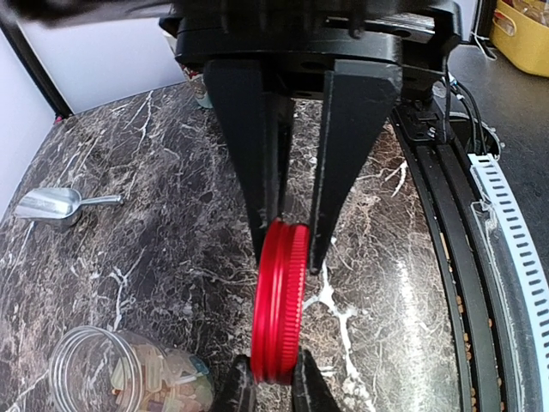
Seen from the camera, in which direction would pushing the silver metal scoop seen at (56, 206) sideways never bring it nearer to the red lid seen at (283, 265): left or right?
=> Left
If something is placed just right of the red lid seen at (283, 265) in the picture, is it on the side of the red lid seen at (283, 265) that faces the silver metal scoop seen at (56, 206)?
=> No
